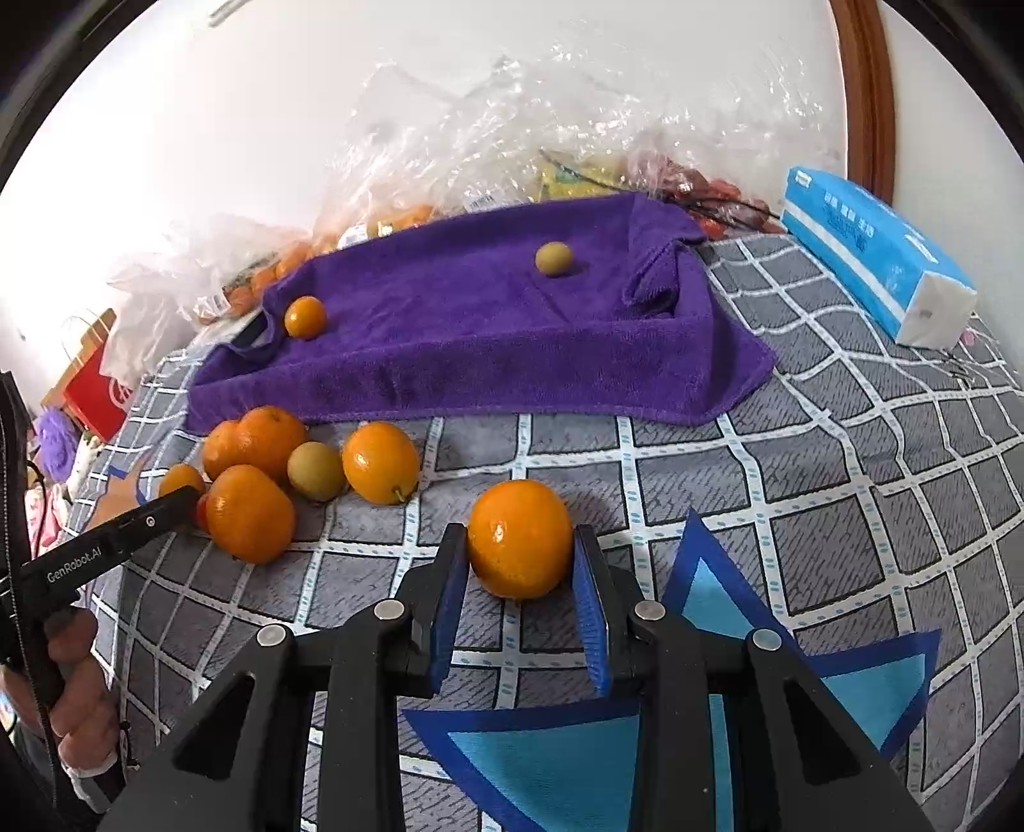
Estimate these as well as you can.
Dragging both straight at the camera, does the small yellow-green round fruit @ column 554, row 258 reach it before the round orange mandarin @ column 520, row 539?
No.
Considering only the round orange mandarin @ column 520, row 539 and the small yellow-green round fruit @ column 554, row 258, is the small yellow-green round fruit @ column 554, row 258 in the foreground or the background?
The background.
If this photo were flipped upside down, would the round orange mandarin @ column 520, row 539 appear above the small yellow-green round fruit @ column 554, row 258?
Yes.
